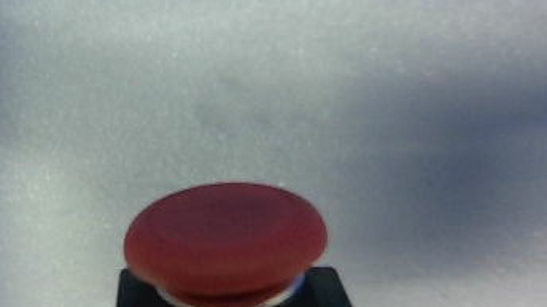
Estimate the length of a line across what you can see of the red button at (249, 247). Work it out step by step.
Real span ≈ 3.7 cm
Edges: (124, 247), (323, 247)
Span in the image = 323 − 124 = 199 px
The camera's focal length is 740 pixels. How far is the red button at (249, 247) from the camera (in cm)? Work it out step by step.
Depth = focal length × real span / span in the image = 740 × 3.7 / 199 = 13.8 cm
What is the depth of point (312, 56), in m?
0.227
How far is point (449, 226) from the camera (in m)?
0.232
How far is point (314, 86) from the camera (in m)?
0.227
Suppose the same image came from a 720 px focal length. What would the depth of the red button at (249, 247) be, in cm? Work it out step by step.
Depth = focal length × real span / span in the image = 720 × 3.7 / 199 = 13.4 cm
